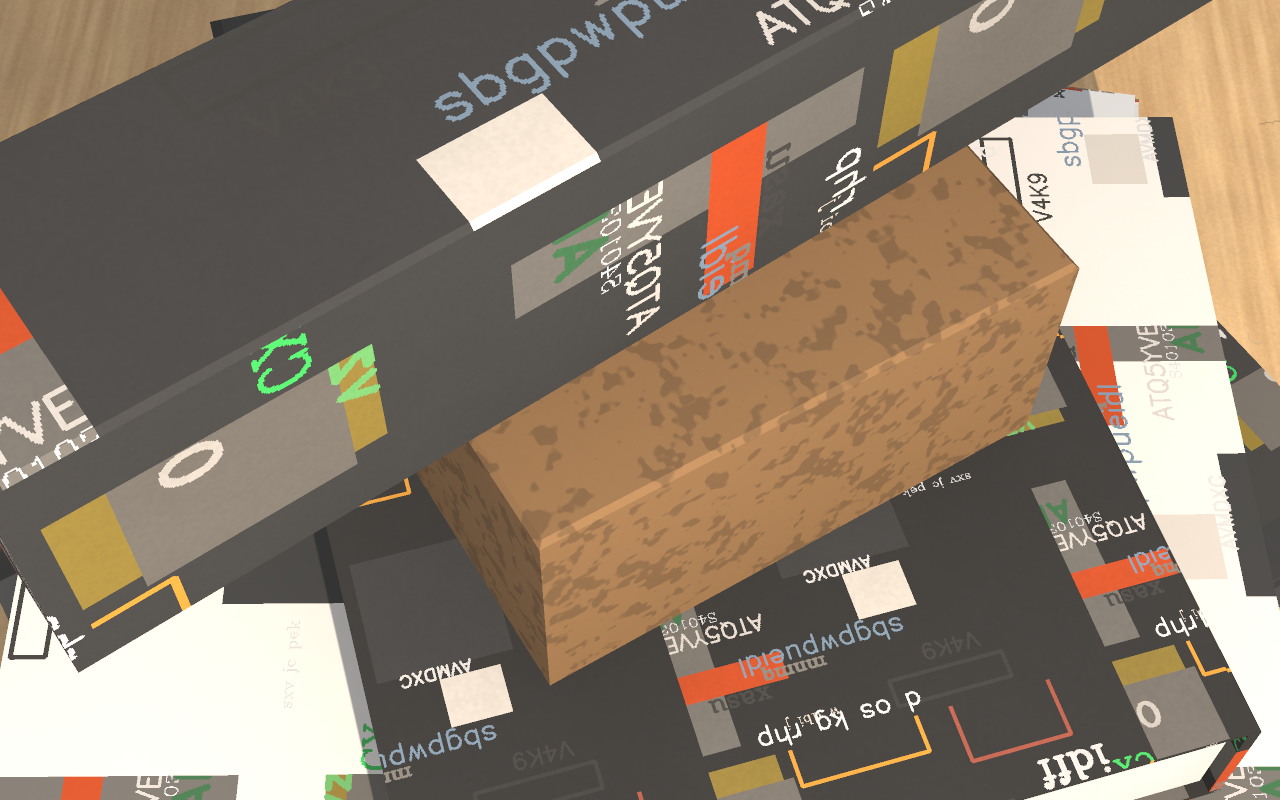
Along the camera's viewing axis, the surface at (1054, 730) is 261 mm out.
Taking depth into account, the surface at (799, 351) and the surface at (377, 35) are 68 mm apart.
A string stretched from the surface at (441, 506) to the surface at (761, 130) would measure 81 mm.
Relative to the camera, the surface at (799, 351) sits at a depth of 245 mm.
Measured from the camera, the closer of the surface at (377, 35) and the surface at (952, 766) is the surface at (377, 35).
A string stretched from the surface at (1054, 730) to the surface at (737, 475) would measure 60 mm.
